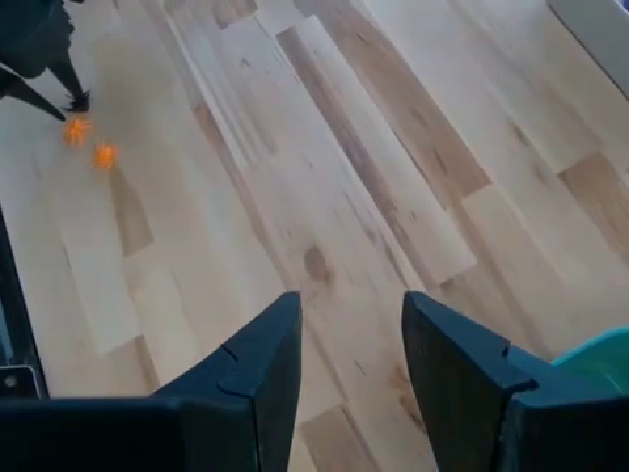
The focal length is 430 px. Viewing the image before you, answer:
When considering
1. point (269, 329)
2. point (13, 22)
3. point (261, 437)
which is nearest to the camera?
point (261, 437)

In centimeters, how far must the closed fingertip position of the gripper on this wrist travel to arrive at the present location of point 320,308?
22.6

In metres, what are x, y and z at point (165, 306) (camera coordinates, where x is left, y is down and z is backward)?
(0.124, 0.059, -0.356)

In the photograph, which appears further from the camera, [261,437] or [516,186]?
[516,186]

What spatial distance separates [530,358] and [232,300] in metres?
0.30

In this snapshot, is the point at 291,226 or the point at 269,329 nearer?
the point at 269,329

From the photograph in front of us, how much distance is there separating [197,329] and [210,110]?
0.20 m

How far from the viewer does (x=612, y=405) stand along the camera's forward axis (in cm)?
4.1

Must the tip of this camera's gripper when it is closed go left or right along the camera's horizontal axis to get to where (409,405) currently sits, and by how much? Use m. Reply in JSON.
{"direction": "right", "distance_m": 0.056}

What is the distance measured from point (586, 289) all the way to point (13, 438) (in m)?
0.34

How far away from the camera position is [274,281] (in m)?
0.34

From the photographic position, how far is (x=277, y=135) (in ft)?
1.25

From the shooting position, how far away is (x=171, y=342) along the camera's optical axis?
1.138 ft

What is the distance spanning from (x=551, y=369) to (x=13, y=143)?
1.702 ft

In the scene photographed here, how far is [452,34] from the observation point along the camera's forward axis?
37.4 centimetres

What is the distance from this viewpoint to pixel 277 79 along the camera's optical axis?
395mm

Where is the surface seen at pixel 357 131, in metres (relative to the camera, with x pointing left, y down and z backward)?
(-0.037, -0.090, -0.366)

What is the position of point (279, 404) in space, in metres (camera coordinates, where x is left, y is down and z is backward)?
(0.006, 0.029, -0.073)

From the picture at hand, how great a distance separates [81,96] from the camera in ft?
1.40

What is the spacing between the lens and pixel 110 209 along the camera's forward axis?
0.39 metres

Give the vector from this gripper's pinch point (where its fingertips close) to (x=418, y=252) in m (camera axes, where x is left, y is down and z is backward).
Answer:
(-0.069, -0.006, -0.220)

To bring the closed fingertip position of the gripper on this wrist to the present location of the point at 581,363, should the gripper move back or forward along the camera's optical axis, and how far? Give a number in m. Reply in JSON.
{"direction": "forward", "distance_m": 0.125}

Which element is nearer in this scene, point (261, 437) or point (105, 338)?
point (261, 437)

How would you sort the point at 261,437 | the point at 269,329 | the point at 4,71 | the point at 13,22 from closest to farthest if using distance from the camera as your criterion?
the point at 261,437, the point at 269,329, the point at 13,22, the point at 4,71

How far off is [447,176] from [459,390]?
0.29m

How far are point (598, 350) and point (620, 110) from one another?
20.8 cm

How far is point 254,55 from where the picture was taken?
0.41 m
